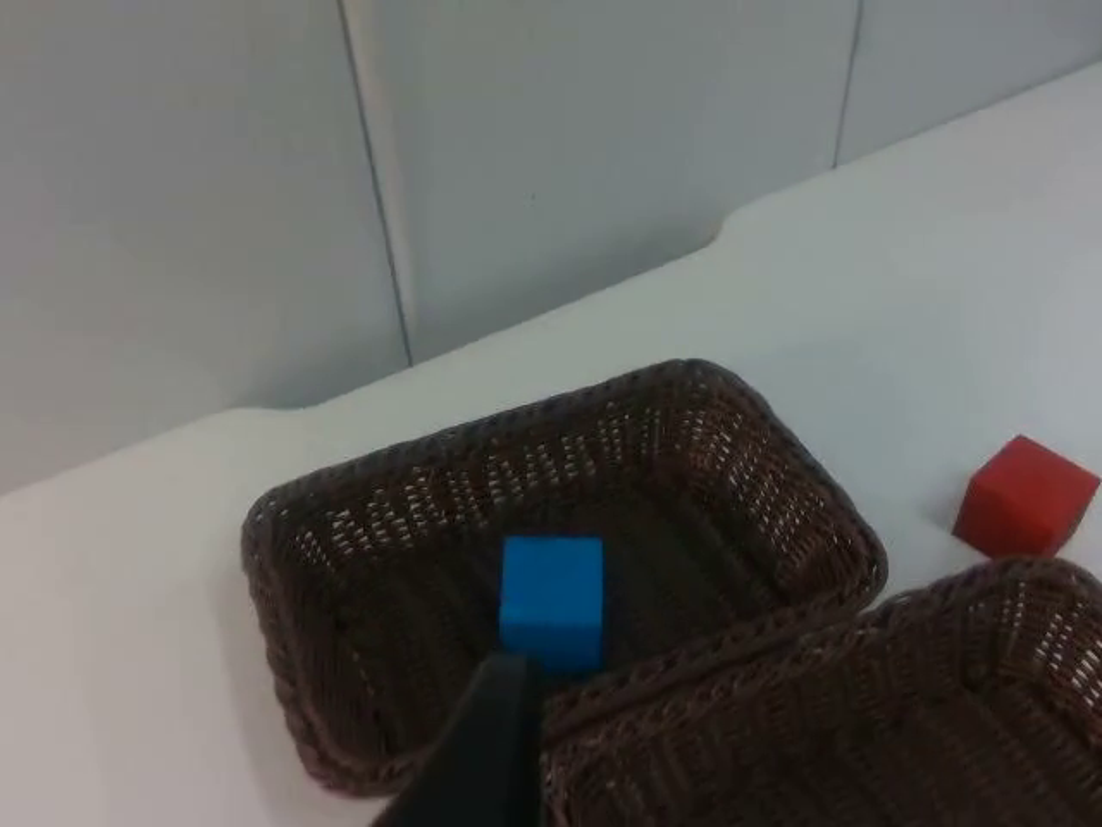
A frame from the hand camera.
**Question:** For this image, determine the depth of the blue cube.
**Answer:** 506 mm

**Question:** Estimate the blue cube's real width, not how big it looks in the image.
**Answer:** 49 mm

